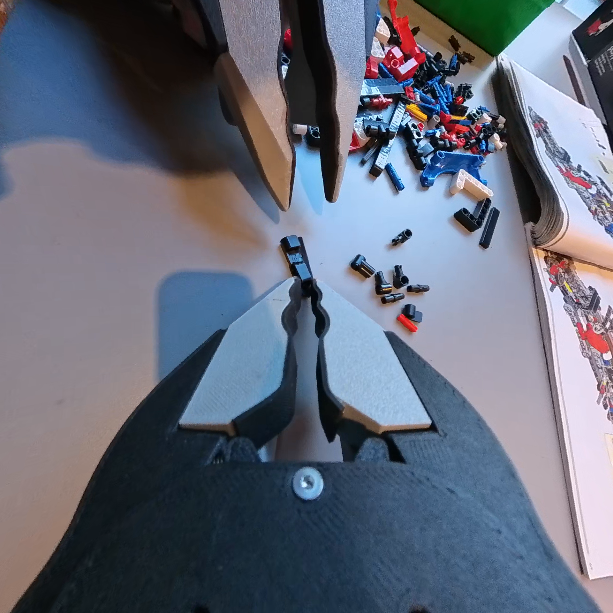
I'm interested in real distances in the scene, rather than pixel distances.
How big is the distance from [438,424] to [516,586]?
0.029 m

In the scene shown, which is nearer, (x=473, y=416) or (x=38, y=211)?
(x=473, y=416)

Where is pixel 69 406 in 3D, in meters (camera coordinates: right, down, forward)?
(-0.099, 0.042, 0.108)

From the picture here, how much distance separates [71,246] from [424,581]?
170 millimetres

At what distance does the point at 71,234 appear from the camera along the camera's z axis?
12.4 centimetres

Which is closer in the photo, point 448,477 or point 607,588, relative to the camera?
point 448,477

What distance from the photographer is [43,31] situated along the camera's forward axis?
0.144 m

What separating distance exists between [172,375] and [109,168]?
0.129 meters

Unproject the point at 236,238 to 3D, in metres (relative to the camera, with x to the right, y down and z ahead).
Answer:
(-0.041, -0.040, 0.151)

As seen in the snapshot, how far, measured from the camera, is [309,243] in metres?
0.166

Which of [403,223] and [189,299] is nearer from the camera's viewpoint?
[189,299]

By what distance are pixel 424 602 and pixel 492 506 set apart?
24 mm

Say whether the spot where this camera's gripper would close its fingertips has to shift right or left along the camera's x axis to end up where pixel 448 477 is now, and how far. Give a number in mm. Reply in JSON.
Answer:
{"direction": "right", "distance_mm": 31}

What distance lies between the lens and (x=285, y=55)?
0.199m

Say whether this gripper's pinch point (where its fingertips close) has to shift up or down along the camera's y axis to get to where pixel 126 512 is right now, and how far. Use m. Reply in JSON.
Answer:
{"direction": "down", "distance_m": 0.053}

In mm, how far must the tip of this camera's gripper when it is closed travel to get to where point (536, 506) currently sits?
212

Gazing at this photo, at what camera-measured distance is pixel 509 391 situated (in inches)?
7.44

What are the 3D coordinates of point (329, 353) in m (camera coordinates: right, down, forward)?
(0.008, 0.016, 0.086)

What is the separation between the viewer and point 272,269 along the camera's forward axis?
15.3cm

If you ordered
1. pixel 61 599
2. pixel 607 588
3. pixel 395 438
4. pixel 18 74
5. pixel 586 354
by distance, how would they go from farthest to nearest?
pixel 586 354 > pixel 607 588 > pixel 18 74 > pixel 395 438 > pixel 61 599

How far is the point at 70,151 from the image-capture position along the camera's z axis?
0.436 feet

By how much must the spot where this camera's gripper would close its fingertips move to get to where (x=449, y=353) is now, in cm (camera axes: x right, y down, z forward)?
(10.0, 4.7, 2.7)

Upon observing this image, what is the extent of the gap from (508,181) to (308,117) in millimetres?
230

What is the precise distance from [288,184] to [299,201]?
4.5 centimetres

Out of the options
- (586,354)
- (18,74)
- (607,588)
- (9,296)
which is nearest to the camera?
(9,296)

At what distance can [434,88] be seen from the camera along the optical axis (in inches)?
9.84

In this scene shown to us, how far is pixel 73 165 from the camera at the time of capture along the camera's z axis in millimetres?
132
